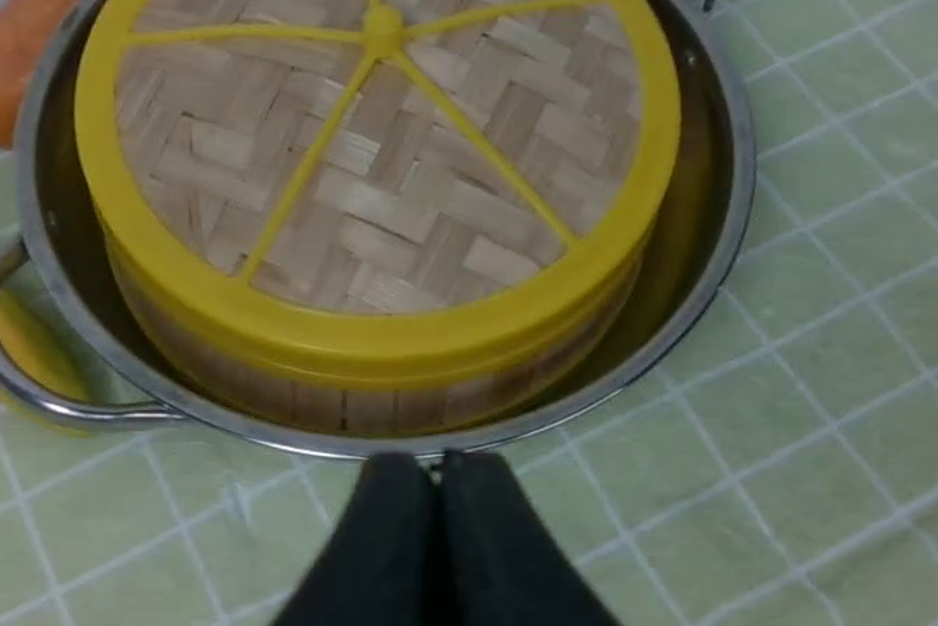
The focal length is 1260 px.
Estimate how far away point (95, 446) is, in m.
0.467
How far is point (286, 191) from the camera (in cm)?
41.8
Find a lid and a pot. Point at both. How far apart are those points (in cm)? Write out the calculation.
Lid: at (381, 115), depth: about 42.9 cm
Pot: at (703, 216), depth: about 46.7 cm
Gap in the image plane: about 12.3 cm
Depth gap = 46.7 - 42.9 = 3.8 cm
Total distance = sqrt(gap in the image plane^2 + depth gap^2) = sqrt(12.3^2 + 3.8^2) = 12.9 cm
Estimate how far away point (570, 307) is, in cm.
41.3
